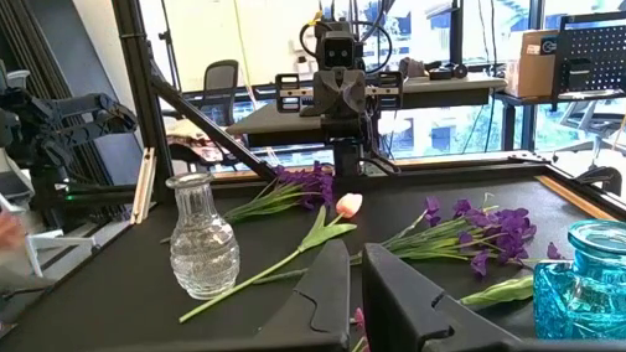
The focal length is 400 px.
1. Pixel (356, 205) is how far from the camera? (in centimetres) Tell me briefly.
The camera is separated from pixel (356, 205) by 62.4 centimetres.
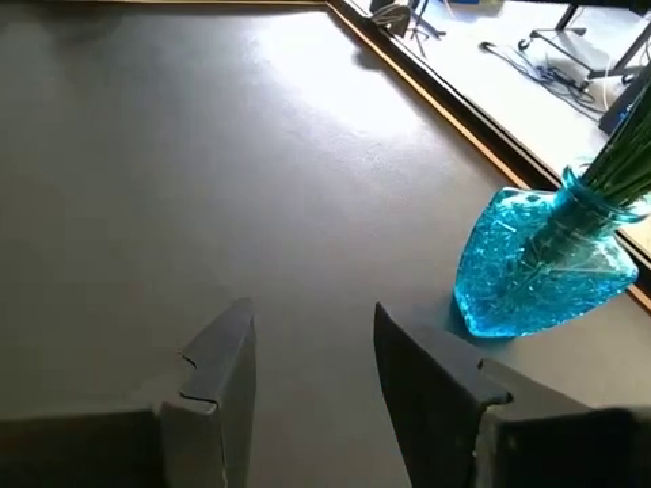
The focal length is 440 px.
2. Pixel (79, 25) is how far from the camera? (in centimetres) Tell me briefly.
The camera is separated from pixel (79, 25) by 45.7 centimetres.
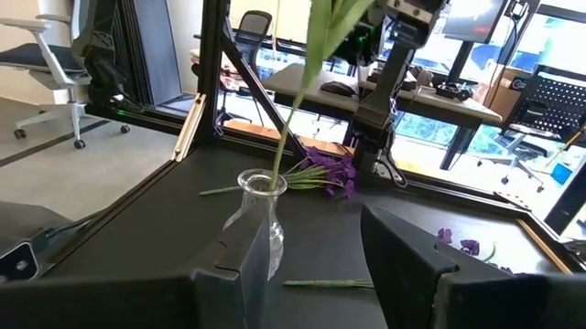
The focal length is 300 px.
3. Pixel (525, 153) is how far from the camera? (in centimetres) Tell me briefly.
The camera is separated from pixel (525, 153) by 320.2 centimetres.
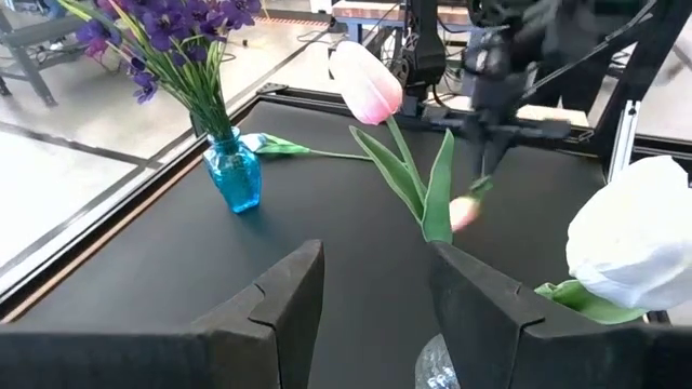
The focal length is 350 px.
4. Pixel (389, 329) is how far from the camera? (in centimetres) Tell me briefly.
The camera is separated from pixel (389, 329) by 40.2 centimetres.
